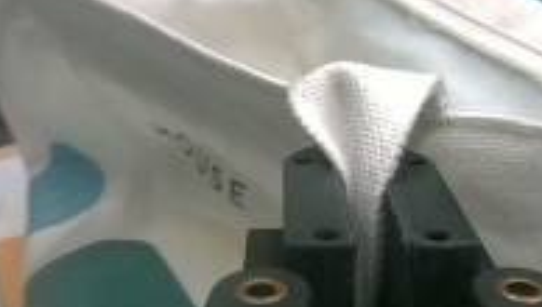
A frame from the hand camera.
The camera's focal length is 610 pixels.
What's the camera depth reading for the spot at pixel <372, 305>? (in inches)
3.6
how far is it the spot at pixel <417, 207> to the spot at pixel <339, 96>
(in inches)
1.0
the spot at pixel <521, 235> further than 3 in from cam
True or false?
True
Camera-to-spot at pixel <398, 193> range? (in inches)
3.4
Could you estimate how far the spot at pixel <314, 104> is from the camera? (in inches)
3.9
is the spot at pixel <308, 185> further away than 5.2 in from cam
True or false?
False
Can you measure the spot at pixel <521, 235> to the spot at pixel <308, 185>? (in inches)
1.7
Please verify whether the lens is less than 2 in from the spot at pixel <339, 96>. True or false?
False
